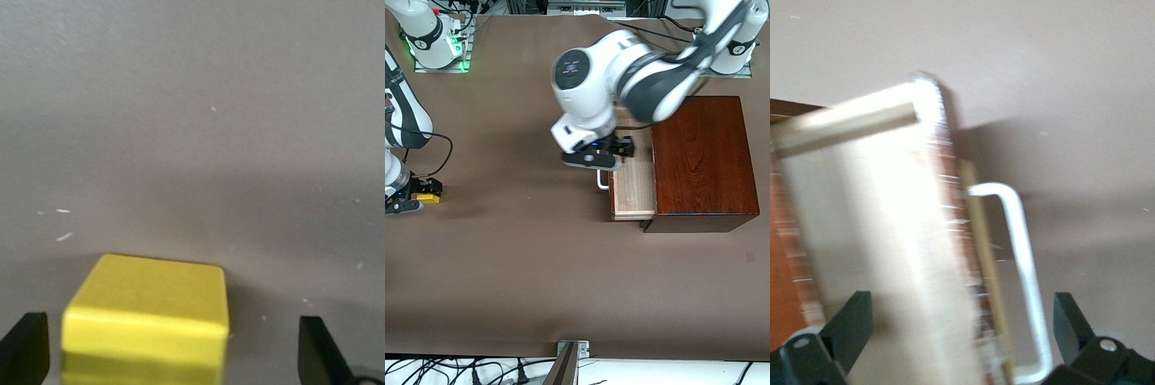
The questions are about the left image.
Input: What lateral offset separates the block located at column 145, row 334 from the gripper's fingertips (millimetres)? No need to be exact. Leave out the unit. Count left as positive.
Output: 8
